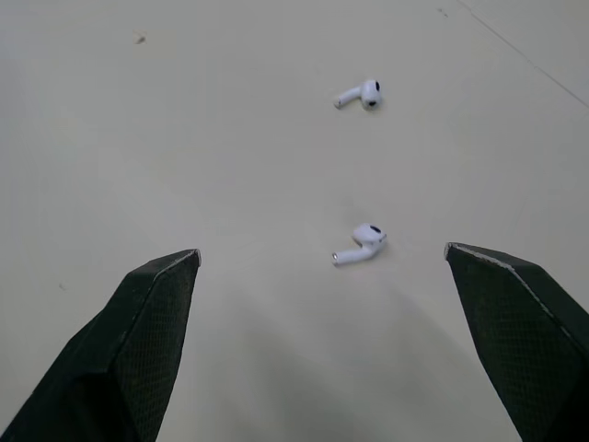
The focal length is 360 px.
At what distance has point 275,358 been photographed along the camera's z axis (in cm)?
12.6

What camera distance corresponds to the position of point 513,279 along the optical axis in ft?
0.236

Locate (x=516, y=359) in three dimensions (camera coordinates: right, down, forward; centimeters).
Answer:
(4.4, 2.7, 7.1)

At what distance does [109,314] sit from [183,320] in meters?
0.028

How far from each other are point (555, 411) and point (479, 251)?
3.9 cm

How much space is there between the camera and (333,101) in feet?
0.769

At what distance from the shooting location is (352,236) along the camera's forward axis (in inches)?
7.57

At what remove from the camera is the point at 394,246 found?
189mm

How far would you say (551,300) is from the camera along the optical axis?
6.5 centimetres

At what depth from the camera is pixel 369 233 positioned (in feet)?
0.627

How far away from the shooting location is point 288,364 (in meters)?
0.129

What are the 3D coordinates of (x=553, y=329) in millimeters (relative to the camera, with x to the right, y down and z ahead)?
(44, 18, 61)

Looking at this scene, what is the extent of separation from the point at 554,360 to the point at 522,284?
0.014 meters

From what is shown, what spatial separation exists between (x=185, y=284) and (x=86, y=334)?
0.105 ft

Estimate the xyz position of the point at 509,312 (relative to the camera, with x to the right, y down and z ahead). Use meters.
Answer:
(0.044, 0.019, 0.073)

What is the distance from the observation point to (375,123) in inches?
9.05

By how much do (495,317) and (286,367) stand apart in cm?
7.4
